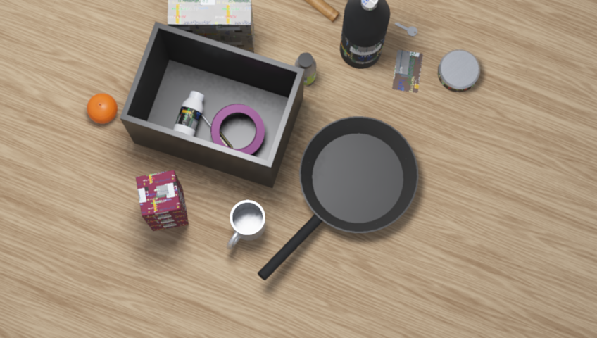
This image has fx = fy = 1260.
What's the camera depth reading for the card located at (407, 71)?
8.6 ft
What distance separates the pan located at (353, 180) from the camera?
8.4 ft
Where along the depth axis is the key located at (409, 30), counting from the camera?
8.6 ft
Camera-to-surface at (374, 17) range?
7.7 ft
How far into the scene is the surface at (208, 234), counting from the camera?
8.3 ft
